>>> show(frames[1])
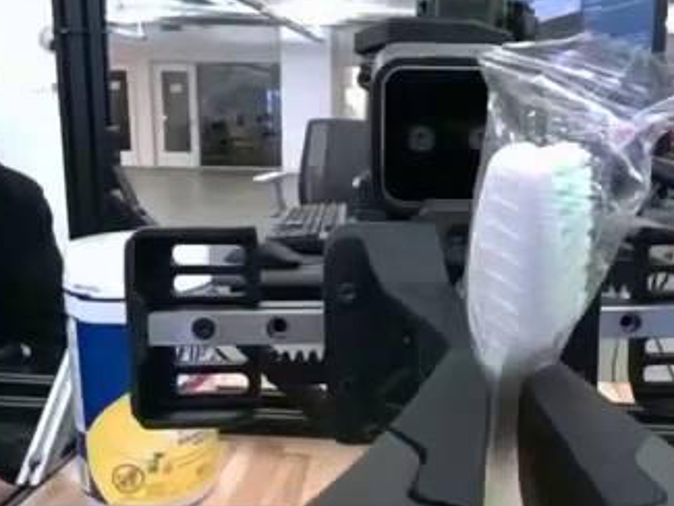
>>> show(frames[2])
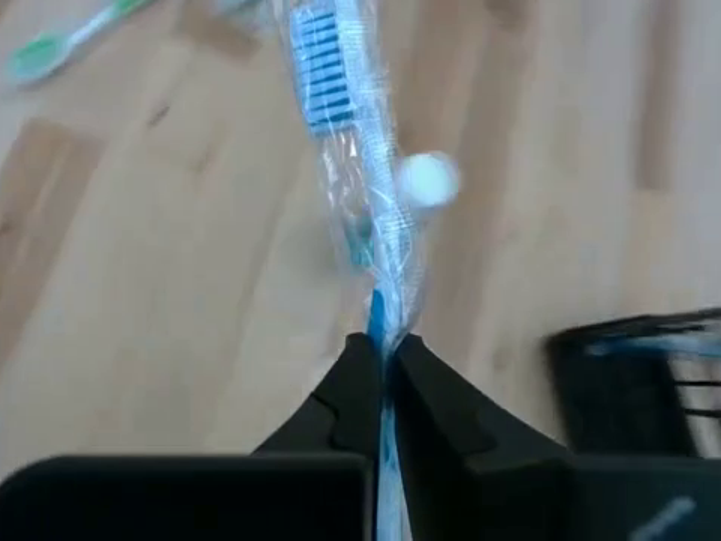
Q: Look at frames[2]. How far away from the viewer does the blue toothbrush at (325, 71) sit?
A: 0.10 m
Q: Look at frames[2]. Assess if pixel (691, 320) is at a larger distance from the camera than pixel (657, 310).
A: no
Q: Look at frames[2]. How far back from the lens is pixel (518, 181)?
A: 0.32 m
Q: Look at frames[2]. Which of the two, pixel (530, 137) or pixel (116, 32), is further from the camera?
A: pixel (530, 137)
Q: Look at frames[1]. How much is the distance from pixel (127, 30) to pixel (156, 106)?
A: 0.62 m
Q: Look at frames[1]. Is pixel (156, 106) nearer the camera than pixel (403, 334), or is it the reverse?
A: pixel (403, 334)
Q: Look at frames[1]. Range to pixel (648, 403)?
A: 0.20 m
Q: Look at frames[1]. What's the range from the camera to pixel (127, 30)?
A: 5.49 m
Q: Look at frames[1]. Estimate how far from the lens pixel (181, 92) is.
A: 5.48 m
